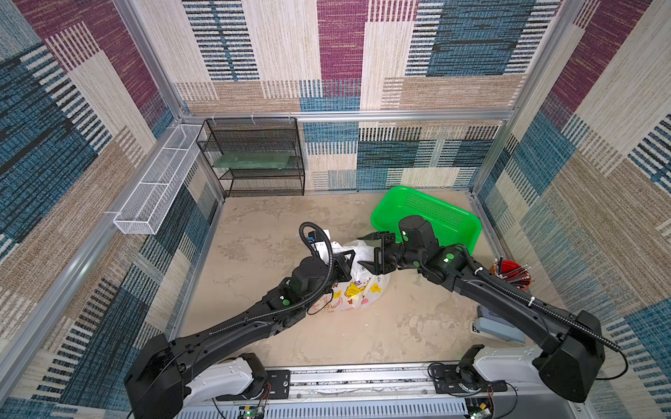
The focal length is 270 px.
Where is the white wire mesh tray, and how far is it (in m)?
(144, 212), 0.714 m
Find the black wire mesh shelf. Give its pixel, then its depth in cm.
(255, 156), 108.9 cm
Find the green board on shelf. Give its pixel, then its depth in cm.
(248, 160), 97.7 cm
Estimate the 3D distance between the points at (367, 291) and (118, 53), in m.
0.947
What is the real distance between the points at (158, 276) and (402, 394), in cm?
81.1
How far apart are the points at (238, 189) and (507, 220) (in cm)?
116.3
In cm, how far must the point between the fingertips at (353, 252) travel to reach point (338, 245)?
4.9
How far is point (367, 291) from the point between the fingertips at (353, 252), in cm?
15.9
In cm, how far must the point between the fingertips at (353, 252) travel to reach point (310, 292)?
21.3
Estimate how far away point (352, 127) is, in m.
1.025
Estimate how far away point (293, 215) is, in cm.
115.0
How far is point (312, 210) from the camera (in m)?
1.174
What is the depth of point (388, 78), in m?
0.877
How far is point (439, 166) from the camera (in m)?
1.181
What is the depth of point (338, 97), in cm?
92.7
